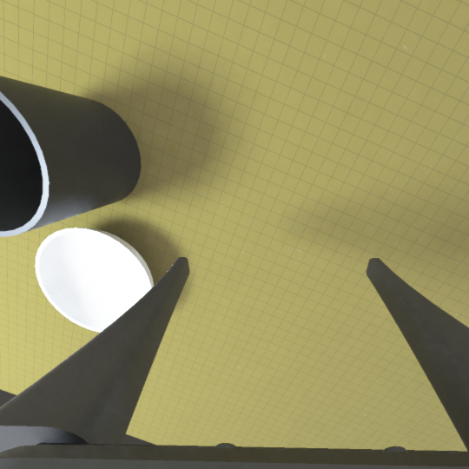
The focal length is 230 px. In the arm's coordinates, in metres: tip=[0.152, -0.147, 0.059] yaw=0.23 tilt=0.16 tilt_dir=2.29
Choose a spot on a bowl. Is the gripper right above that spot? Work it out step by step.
Bowl: pixel (91, 275)
Where the gripper would land: (278, 229)
Error right in the picture: about -0.183 m
Error up in the picture: about -0.052 m
Picture right, in the arm's axes = (cos(yaw), sin(yaw)) = (cos(0.23), sin(0.23)) = (0.974, 0.228)
Picture up, in the arm's axes = (-sin(yaw), cos(yaw)) = (-0.228, 0.974)
Move = error right * picture right + error up * picture up = -0.183 * (0.974, 0.228) + (-0.052) * (-0.228, 0.974) = (-0.166, -0.092) m
New position = tip + move = (0.152, -0.147) + (-0.166, -0.092) = (-0.014, -0.239) m
Distance to move = sqrt((-0.166)^2 + (-0.092)^2) = 0.190 m
Lined up (within 0.02 m)? 0.190 >= 0.02, so no
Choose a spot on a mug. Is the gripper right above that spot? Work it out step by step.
Mug: pixel (7, 160)
Where the gripper would land: (278, 229)
Error right in the picture: about -0.192 m
Error up in the picture: about 0.058 m
Picture right, in the arm's axes = (cos(yaw), sin(yaw)) = (cos(0.23), sin(0.23)) = (0.974, 0.228)
Picture up, in the arm's axes = (-sin(yaw), cos(yaw)) = (-0.228, 0.974)
Move = error right * picture right + error up * picture up = -0.192 * (0.974, 0.228) + 0.058 * (-0.228, 0.974) = (-0.200, 0.013) m
New position = tip + move = (0.152, -0.147) + (-0.200, 0.013) = (-0.048, -0.134) m
Distance to move = sqrt((-0.200)^2 + 0.013^2) = 0.200 m
Lined up (within 0.02 m)? 0.200 >= 0.02, so no
